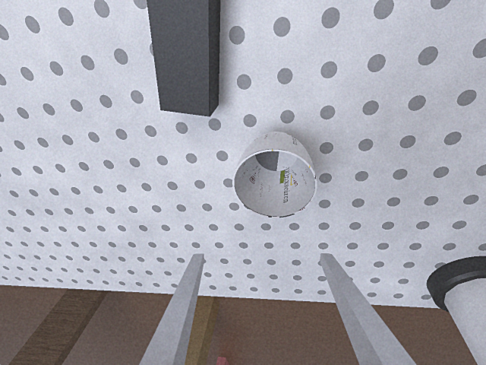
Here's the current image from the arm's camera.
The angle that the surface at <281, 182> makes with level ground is 73 deg.
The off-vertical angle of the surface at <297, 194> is 6 deg.
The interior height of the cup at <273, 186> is 5 cm.
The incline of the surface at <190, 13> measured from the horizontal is 0 deg.
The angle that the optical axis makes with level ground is 54 deg.
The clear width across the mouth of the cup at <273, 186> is 6 cm.
